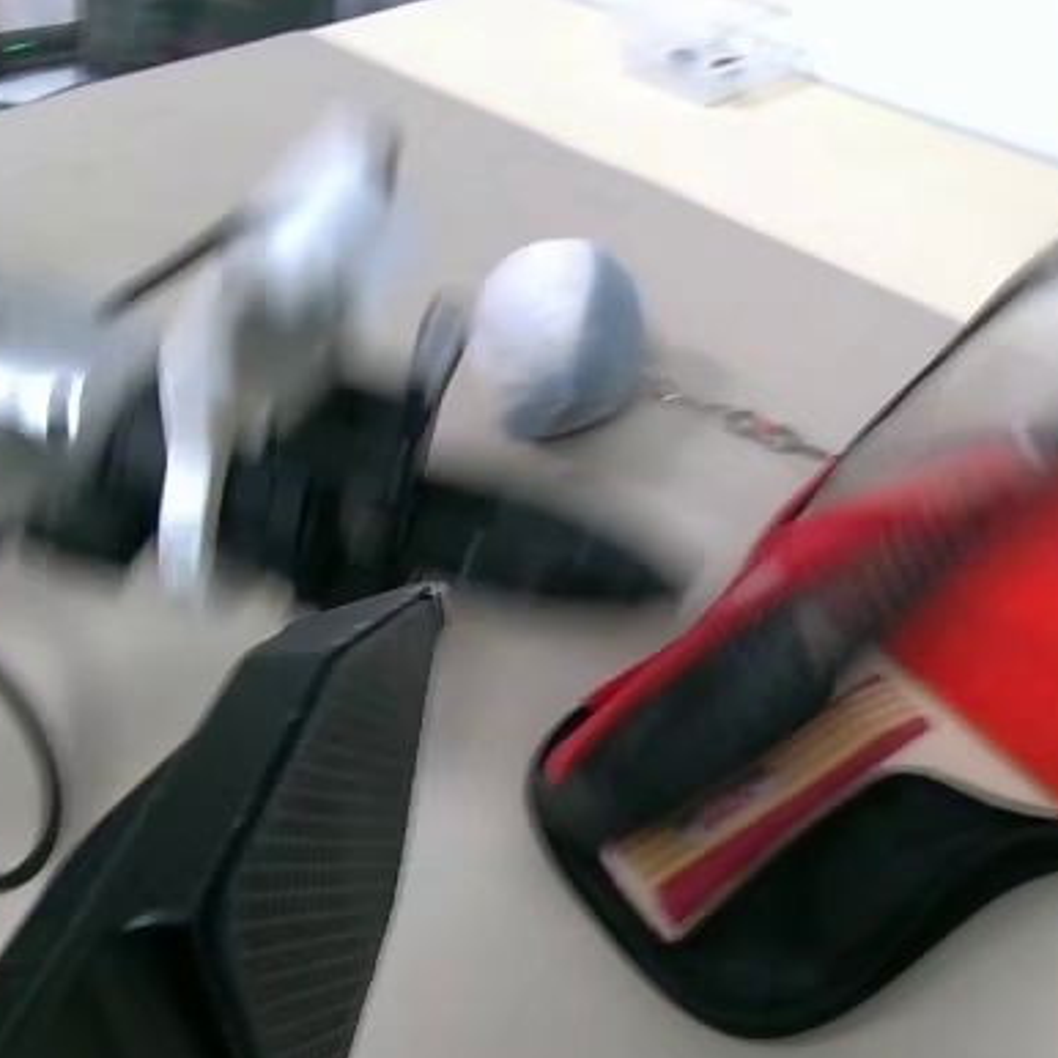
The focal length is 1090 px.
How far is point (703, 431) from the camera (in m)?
0.421
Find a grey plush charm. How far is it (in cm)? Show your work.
Pixel: (555, 343)
Edge pixels: (556, 239), (556, 434)
Span in pixels = 434 - 239 = 195 px
Real span ≈ 7.1 cm
Depth = focal length × real span / span in pixels = 1090 × 7.1 / 195 = 39.7 cm
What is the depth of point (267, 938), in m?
0.065
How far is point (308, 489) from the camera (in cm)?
25.6
